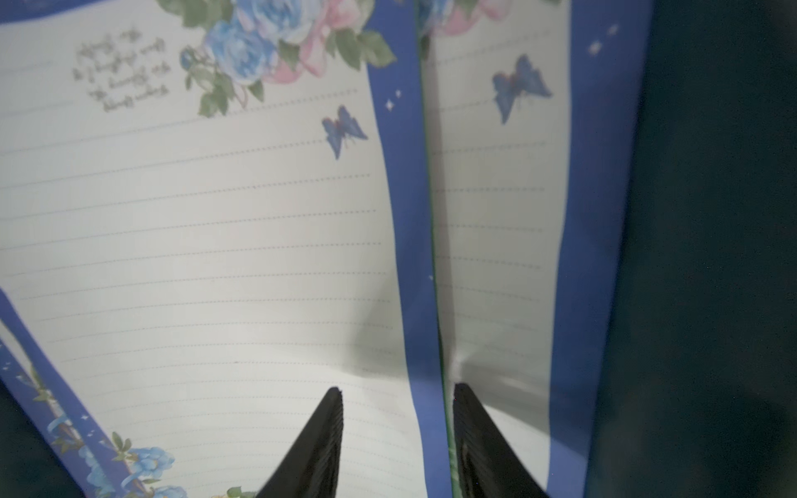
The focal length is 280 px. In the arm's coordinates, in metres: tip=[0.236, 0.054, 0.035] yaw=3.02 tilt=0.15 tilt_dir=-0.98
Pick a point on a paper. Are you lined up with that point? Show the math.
Paper: pixel (194, 258)
Going straight down, the gripper lands at: (399, 378)
Gap right in the picture: about -0.072 m
Gap up in the picture: about 0.043 m
Picture right, in the arm's axes = (cos(yaw), sin(yaw)) = (cos(3.02), sin(3.02)) = (-0.993, 0.121)
Picture up, in the arm's axes = (-sin(yaw), cos(yaw)) = (-0.121, -0.993)
Move = gap right * picture right + gap up * picture up = -0.072 * (-0.993, 0.121) + 0.043 * (-0.121, -0.993) = (0.066, -0.051) m
Target = tip + move = (0.236, 0.054) + (0.066, -0.051) = (0.302, 0.003) m
Distance to move = sqrt(0.066^2 + (-0.051)^2) = 0.083 m
Lined up (within 0.02 m)? 0.083 >= 0.02, so no
